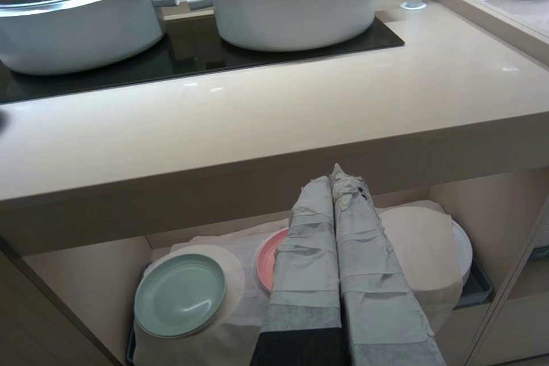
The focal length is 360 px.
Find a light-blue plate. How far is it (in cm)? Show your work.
Pixel: (180, 292)
Opposite edges: (135, 296), (224, 296)
Size in pixels = 224 - 135 = 89 px
True size ~ 18.9 cm
Depth = focal length * true size / size in pixels = 360 * 18.9 / 89 = 76.4 cm
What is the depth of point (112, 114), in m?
0.526
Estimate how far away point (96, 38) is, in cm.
61.1
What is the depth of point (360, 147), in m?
0.430
